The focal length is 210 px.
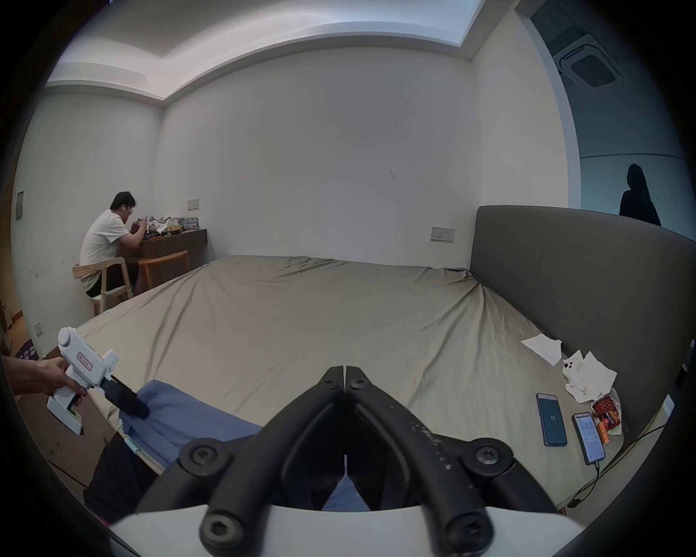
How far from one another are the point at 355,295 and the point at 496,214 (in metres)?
0.964

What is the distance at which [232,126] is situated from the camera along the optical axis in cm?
125.8

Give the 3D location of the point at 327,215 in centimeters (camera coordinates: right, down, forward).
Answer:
(-15.2, -45.7, 142.9)

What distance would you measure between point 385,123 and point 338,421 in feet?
5.301

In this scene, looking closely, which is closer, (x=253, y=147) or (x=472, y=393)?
(x=472, y=393)

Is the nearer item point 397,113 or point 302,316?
point 302,316

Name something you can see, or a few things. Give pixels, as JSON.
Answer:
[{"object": "grey headboard", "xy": [564, 281]}, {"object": "shirt", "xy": [182, 414]}, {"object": "person", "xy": [105, 244]}]

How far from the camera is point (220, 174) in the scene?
1.405m

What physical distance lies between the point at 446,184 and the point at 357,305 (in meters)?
1.099

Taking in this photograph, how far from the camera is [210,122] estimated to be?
1246 millimetres

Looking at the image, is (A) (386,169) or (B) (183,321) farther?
(A) (386,169)

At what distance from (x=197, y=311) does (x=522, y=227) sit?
1.496 metres

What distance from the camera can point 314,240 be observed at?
149.9 centimetres

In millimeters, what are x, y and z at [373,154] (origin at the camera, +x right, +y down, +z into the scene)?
(173, -866, 1254)

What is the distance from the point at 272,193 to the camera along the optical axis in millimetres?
1422

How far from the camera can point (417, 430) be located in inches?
2.13

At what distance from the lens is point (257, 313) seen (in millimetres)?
712

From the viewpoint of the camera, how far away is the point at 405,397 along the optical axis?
0.389 meters
